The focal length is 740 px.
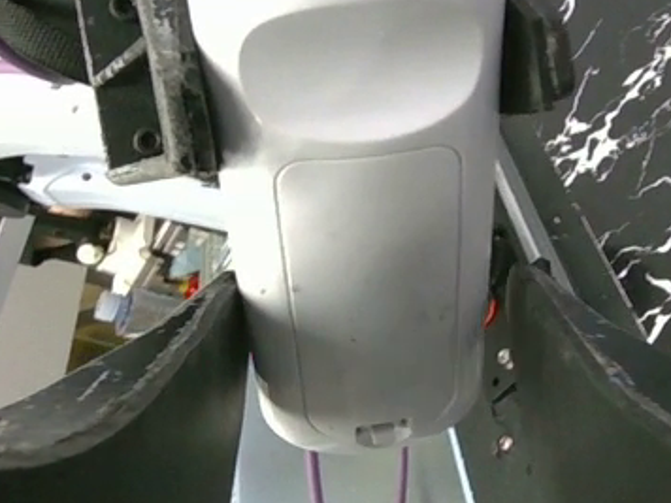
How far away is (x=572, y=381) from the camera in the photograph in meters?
0.098

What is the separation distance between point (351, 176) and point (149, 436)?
0.048 m

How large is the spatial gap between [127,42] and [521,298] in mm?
103

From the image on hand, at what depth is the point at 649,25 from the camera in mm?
478

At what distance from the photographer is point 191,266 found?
129.3cm

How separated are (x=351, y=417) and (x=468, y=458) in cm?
40.1

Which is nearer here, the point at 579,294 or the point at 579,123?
the point at 579,294

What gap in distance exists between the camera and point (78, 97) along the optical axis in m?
0.356

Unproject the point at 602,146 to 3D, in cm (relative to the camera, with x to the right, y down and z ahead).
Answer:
(18.2, -7.2, 48.7)

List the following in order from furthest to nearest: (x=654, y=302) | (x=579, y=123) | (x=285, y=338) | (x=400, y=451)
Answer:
(x=400, y=451) → (x=579, y=123) → (x=654, y=302) → (x=285, y=338)

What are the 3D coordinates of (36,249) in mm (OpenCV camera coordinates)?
(-316, -3, 810)

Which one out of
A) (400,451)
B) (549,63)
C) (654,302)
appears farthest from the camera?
(400,451)

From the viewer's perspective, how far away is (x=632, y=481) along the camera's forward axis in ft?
0.253

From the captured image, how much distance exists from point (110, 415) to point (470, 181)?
6.0cm

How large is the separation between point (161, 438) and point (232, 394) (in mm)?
32

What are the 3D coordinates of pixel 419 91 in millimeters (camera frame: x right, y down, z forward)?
(12, -22, 99)

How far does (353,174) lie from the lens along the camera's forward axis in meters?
0.105

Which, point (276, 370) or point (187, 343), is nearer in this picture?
point (187, 343)

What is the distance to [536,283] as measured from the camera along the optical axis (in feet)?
0.423

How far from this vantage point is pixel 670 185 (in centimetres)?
42.6

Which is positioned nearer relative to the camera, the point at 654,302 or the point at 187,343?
the point at 187,343

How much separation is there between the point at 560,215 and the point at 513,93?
0.421 meters

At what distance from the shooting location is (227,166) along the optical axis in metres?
0.108
